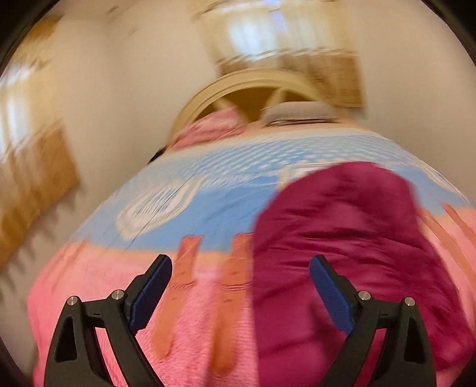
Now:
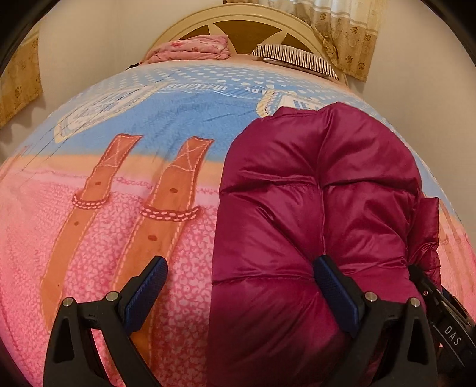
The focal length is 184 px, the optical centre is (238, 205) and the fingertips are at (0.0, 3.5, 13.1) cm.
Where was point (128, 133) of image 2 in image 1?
[191, 234]
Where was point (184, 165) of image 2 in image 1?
[239, 255]
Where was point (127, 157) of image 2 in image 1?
[198, 254]
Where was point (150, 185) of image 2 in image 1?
[220, 271]
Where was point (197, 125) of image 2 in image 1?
[240, 220]
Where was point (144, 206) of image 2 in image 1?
[220, 284]
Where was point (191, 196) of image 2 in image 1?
[247, 274]
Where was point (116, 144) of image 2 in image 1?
[185, 244]
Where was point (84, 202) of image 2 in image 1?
[177, 285]
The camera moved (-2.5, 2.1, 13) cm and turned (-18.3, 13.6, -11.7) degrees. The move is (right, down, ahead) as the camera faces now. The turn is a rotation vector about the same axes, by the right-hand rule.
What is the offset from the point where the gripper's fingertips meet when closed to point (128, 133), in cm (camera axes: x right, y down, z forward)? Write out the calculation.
In image 1: (191, 234)
Lens distortion: too large to triangulate
Estimated depth ≈ 23.2 cm
Right of the camera ≈ -17.2 cm
Down from the camera ≈ -11.1 cm
Offset = (right, down, depth) - fingertips = (-17.2, -11.1, 23.2) - (0.0, 3.5, 13.1) = (-17.2, -14.6, 10.1) cm
Between the fingers? no
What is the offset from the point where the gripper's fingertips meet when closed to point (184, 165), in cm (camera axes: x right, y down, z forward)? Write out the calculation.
In image 1: (239, 255)
Lens distortion: too large to triangulate
Estimated depth ≈ 19.8 cm
Right of the camera ≈ -6.1 cm
Down from the camera ≈ -4.4 cm
Offset = (right, down, depth) - fingertips = (-6.1, -4.4, 19.8) - (0.0, 3.5, 13.1) = (-6.1, -7.9, 6.7) cm
Between the fingers? no
